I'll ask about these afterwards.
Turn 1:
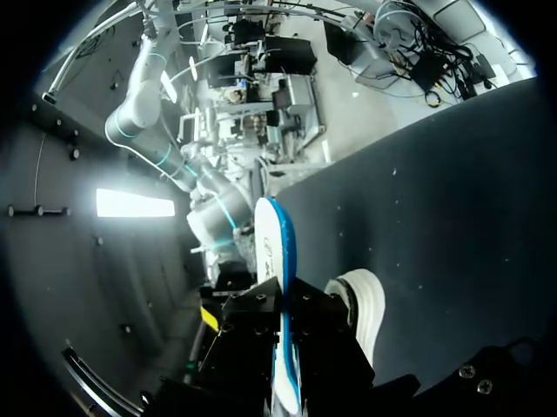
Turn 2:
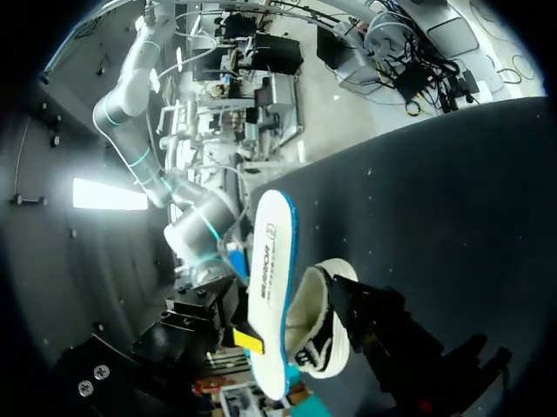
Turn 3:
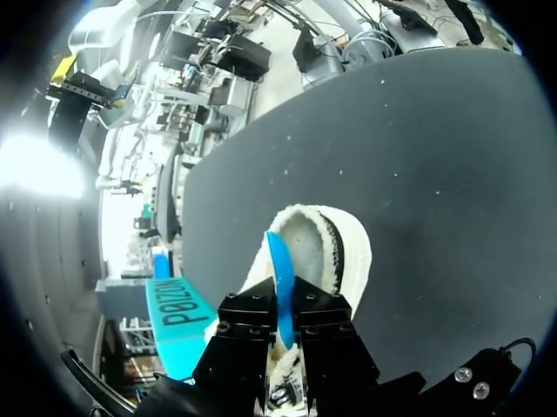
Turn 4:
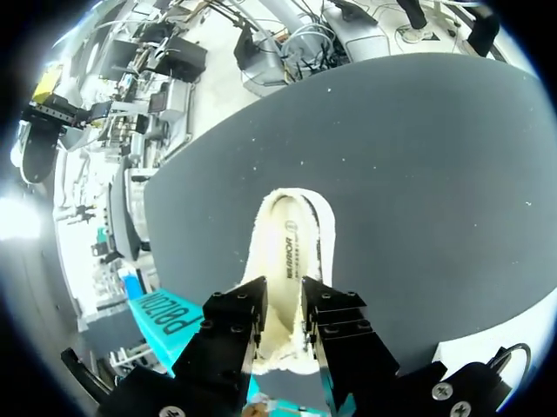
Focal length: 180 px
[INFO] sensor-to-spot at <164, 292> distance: 0.49 m
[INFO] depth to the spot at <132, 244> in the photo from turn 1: 2.27 m
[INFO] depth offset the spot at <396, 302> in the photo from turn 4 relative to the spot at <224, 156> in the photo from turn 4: -0.11 m
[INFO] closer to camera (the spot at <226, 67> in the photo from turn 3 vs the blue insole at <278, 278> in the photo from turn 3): the blue insole at <278, 278> in the photo from turn 3
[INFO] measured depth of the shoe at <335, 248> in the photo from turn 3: 0.11 m
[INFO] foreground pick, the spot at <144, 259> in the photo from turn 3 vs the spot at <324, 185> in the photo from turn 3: the spot at <324, 185> in the photo from turn 3
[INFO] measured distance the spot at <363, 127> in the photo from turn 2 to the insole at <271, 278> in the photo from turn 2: 1.17 m
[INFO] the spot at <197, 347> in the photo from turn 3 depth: 0.25 m
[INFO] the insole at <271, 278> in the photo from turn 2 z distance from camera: 0.14 m
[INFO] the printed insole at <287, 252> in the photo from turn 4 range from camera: 0.20 m
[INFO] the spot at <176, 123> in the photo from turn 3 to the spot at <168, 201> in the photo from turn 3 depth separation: 1.82 m
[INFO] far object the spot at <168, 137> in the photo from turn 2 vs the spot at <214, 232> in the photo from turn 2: the spot at <168, 137> in the photo from turn 2
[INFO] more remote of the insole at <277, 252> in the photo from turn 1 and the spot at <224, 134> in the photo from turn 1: the spot at <224, 134> in the photo from turn 1
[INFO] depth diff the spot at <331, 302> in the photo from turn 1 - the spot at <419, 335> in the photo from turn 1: -0.03 m
